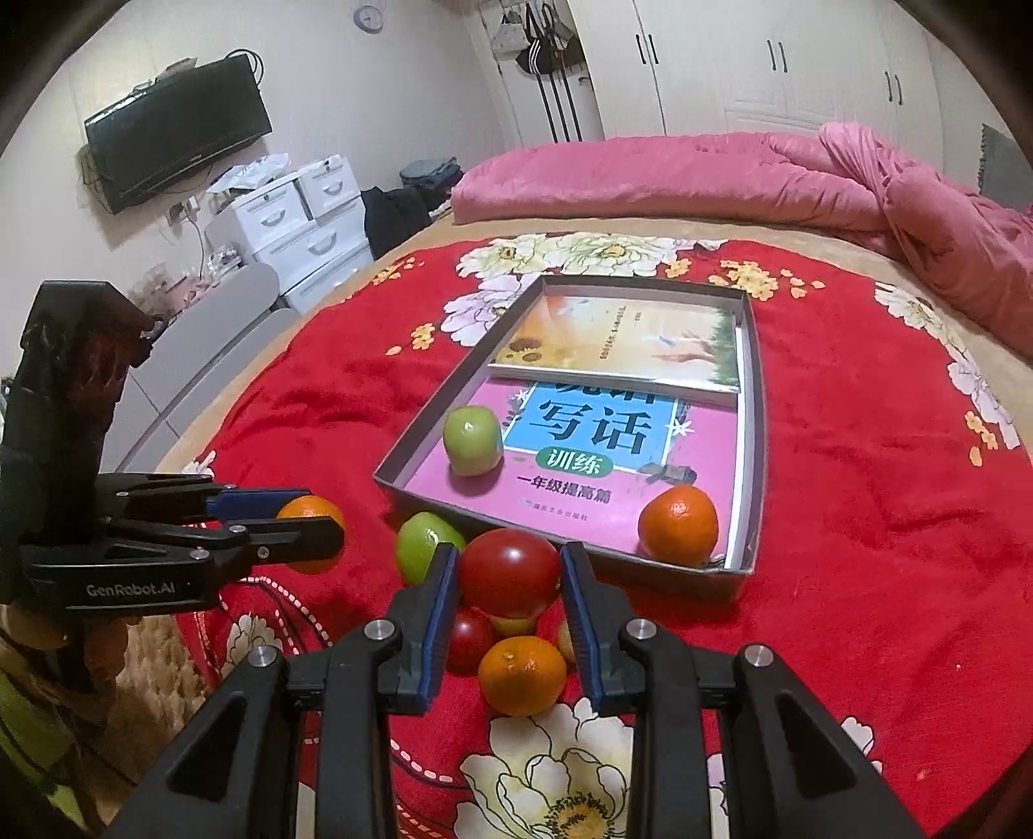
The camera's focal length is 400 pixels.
Prompt: Does the small orange near 521,674 fall short of being as far from the camera as the green apple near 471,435? Return JSON.
Response: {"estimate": "yes"}

Prompt: Using a depth slice that isolates whichever of the red tomato near 507,569 and the green apple is nearer, would the slice contain the green apple? Return JSON.
Response: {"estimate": "no"}

